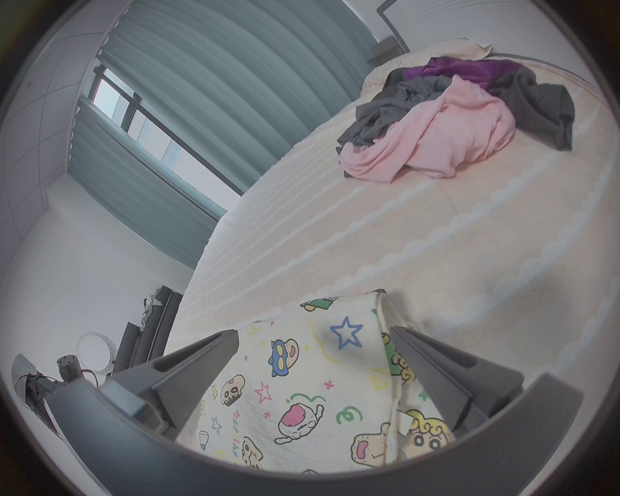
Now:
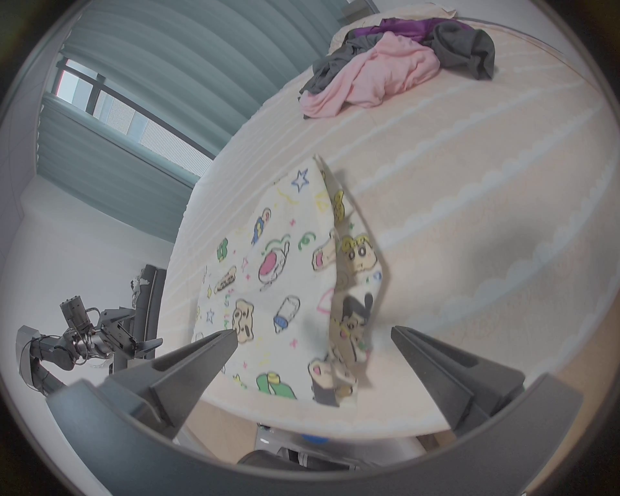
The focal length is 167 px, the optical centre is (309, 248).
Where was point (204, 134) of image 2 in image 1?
[234, 170]
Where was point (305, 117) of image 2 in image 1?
[347, 175]
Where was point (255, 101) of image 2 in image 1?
[285, 142]
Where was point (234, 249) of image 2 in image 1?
[246, 354]
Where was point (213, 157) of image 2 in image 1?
[241, 193]
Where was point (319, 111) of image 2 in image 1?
[367, 173]
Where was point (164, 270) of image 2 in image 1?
[178, 297]
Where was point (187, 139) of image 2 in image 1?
[217, 173]
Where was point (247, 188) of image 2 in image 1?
[271, 256]
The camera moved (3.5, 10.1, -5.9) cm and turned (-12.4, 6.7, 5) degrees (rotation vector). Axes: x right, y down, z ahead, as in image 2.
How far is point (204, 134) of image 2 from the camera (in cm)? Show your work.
Same point in image 1: (234, 170)
Lens distortion: too large to triangulate
Estimated depth ≈ 118.4 cm
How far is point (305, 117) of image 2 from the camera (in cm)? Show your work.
Same point in image 1: (347, 175)
Lens distortion: too large to triangulate
Estimated depth ≈ 34.3 cm
